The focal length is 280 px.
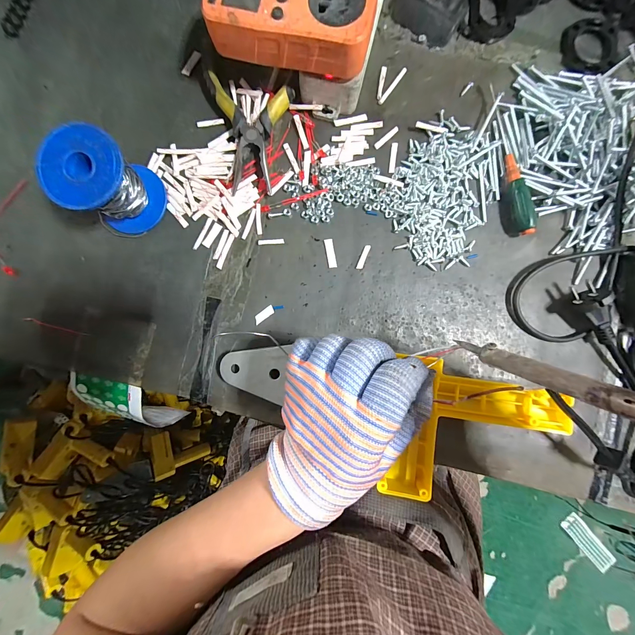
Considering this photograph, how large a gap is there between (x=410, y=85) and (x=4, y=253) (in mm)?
422

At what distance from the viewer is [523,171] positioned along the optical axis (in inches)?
10.34

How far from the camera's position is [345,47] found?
0.691ft

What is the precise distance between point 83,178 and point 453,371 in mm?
344

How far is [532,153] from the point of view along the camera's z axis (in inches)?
10.24

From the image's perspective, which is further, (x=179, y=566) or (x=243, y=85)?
(x=243, y=85)

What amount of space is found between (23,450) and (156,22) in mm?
823

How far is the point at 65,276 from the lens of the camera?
0.854ft

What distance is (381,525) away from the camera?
0.286 meters

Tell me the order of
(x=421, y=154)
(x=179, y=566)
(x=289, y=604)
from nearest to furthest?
(x=289, y=604), (x=179, y=566), (x=421, y=154)

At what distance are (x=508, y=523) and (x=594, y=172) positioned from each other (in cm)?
124.1

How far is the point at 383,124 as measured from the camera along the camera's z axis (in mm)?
270

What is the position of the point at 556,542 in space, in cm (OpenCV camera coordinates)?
(85.5, 80.7, 99.8)

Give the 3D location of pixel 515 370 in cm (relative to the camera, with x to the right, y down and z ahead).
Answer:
(11.2, 3.0, 15.8)

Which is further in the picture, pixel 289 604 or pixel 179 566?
pixel 179 566

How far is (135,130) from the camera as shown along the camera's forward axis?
28.2 cm

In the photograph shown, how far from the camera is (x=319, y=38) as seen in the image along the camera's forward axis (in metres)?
0.207

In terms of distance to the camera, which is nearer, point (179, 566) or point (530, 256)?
point (179, 566)

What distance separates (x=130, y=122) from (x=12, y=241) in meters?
0.162

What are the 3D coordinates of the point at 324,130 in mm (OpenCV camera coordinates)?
(7, -180, 268)

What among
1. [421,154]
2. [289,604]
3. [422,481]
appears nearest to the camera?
[289,604]

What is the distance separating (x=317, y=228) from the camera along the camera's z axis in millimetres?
265

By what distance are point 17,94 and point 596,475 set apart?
2.181 feet
